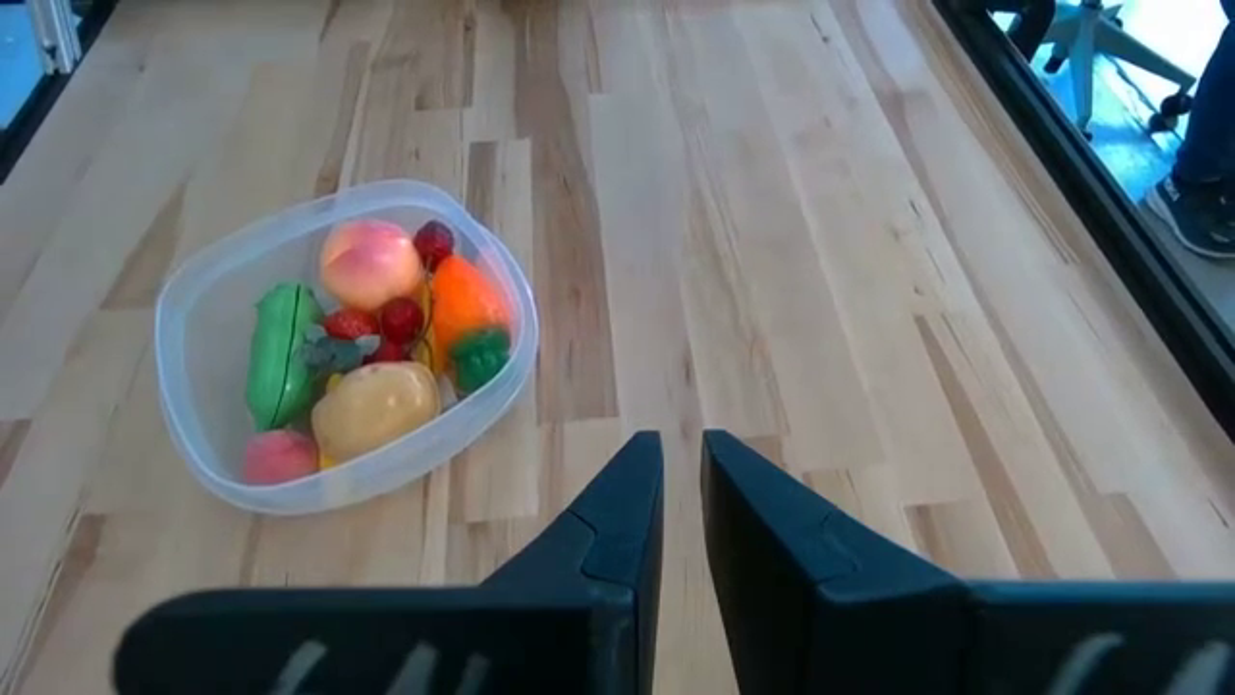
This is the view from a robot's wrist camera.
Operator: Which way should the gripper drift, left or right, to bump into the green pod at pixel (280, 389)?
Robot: left
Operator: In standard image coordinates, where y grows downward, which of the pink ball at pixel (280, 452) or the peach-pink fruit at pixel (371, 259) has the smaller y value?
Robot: the peach-pink fruit
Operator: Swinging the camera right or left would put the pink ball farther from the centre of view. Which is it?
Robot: right
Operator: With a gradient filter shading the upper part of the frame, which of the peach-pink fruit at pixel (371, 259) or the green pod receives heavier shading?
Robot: the peach-pink fruit
